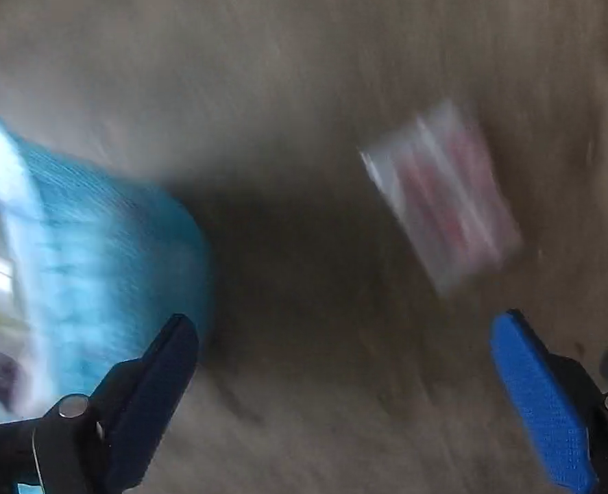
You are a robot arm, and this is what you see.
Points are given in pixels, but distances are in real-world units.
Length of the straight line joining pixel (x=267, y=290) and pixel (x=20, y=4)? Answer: Just about 52.3 centimetres.
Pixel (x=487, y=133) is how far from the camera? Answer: The depth is 28.5 centimetres.
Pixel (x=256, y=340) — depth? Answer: Approximately 35.2 centimetres.
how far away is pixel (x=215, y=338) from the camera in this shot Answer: 36.2 centimetres.
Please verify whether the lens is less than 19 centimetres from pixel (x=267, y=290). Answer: no
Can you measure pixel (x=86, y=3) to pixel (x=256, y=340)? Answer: They're about 41.3 centimetres apart.
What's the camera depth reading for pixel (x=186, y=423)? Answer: Roughly 38.2 centimetres from the viewpoint.
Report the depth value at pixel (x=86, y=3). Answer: I'd estimate 38.0 centimetres.
